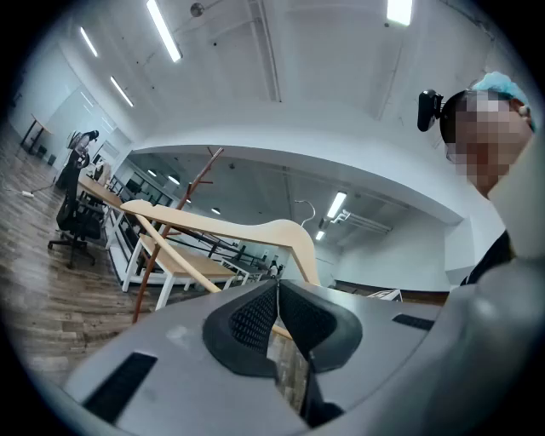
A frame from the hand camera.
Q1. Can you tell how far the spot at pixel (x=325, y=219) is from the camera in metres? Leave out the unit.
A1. 3.49

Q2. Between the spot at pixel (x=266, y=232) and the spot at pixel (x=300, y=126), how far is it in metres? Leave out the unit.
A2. 1.62

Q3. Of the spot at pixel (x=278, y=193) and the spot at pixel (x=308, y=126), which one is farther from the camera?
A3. spot at pixel (x=278, y=193)

